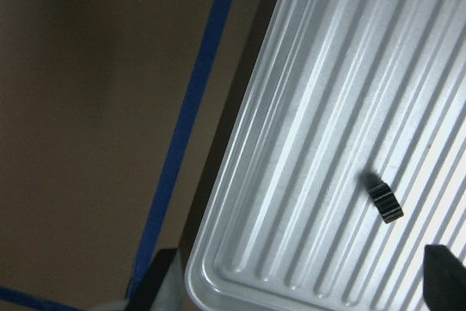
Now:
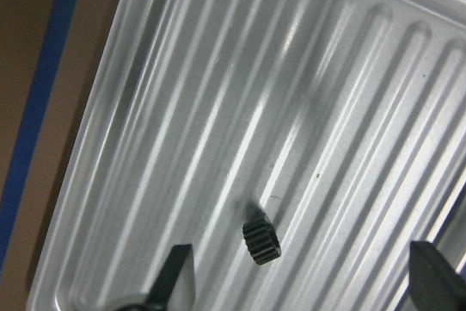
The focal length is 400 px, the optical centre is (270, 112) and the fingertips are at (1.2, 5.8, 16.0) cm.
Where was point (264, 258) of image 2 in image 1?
[391, 217]
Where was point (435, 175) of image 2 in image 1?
out of view
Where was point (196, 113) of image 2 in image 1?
[327, 98]
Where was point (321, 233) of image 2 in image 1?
[431, 196]
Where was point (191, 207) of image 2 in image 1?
[321, 179]
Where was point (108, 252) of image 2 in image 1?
[250, 222]
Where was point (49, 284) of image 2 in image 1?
[200, 253]
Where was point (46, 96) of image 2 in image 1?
[202, 90]
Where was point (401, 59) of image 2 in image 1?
out of view
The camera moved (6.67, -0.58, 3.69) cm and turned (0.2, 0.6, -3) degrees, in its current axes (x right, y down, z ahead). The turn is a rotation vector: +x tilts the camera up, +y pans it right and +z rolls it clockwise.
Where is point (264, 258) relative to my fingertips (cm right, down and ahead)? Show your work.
Match in image 1: (391, 217)
Lens distortion: small
With the camera's turn undone = (391, 217) rotated by (-0.2, -0.6, 3) degrees = (381, 224)
Parallax in x = 381 - 264 = 117 px
Pixels from centre = 381 - 270 = 111 px
Depth = (focal length * move right - pixels from centre * move ahead) / parallax = (400 * 6.67 - 111 * 3.69) / 117 = (2668 - 409.59) / 117 = 2258.41 / 117 = 19.3 cm
Right of the camera = (x - centre x) * depth / focal length = (264 - 270) * 19.3 / 400 = -0.3 cm
Down from the camera = (y - centre y) * depth / focal length = (258 - 112) * 19.3 / 400 = 7.0 cm
Offset = (right, down, depth) - fingertips = (-0.3, 7.0, 19.3) - (1.2, 5.8, 16.0) = (-1.5, 1.2, 3.3) cm
Between the fingers? no
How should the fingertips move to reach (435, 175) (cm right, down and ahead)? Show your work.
Match in image 1: out of view, so can't triangulate
Depth by eye: about 20.2 cm
Right of the camera = (x - centre x) * depth / focal length = (435 - 270) * 20.2 / 400 = 8.3 cm
Down from the camera = (y - centre y) * depth / focal length = (175 - 112) * 20.2 / 400 = 3.2 cm
Offset = (right, down, depth) - fingertips = (8.3, 3.2, 20.2) - (1.2, 5.8, 16.0) = (7.1, -2.6, 4.2) cm
Between the fingers? no
